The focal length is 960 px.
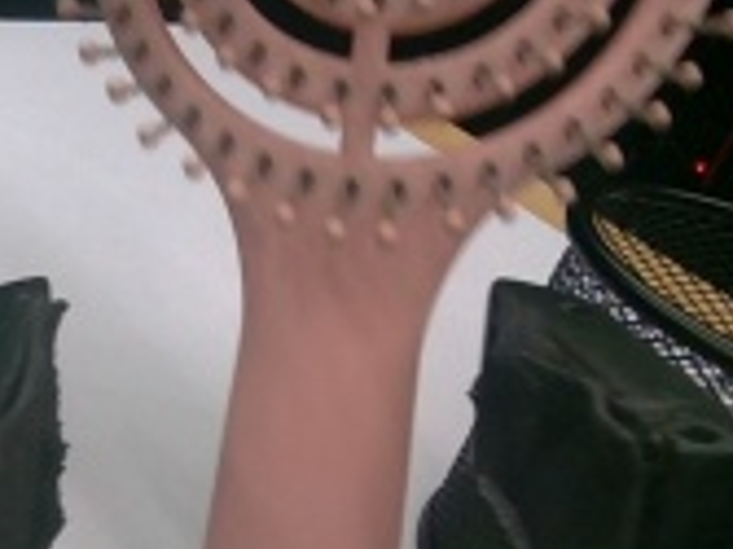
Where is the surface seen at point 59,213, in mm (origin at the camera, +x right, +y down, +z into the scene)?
(-112, -22, 335)

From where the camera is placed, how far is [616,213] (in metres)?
0.234

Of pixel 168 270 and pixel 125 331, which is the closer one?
pixel 125 331

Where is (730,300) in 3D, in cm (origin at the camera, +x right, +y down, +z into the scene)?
(8.3, 0.6, 24.2)

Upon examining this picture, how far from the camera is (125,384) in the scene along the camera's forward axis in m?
0.267

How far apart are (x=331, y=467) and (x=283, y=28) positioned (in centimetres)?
4.8

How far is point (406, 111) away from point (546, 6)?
17mm

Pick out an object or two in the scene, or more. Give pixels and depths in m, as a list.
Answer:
- smooth matt pink plastic hairbrush (335,423): 0.106 m

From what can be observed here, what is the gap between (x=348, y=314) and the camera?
106 millimetres

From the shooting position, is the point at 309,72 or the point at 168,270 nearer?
the point at 309,72

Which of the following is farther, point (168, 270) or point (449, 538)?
point (168, 270)

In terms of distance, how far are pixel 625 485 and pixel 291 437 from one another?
40 millimetres

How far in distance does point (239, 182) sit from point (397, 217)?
1.8 cm

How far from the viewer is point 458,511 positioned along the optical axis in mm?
243

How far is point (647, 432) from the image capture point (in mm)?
76

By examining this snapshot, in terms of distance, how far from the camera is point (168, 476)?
0.243 metres

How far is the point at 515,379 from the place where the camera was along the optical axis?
9.3 centimetres

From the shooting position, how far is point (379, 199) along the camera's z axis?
105mm
